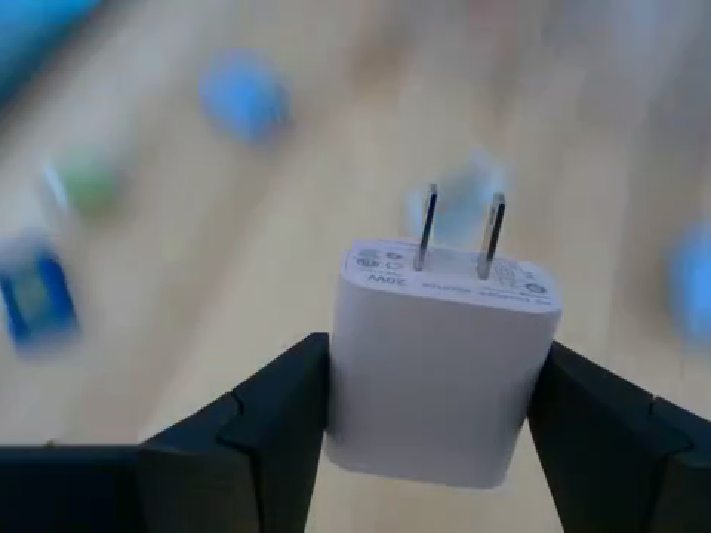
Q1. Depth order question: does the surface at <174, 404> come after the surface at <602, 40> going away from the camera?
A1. no

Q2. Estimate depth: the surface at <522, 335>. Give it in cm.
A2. 8.2 cm

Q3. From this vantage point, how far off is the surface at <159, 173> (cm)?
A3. 37.1 cm

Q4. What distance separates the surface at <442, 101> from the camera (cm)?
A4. 38.1 cm

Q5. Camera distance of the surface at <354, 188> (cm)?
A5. 35.0 cm

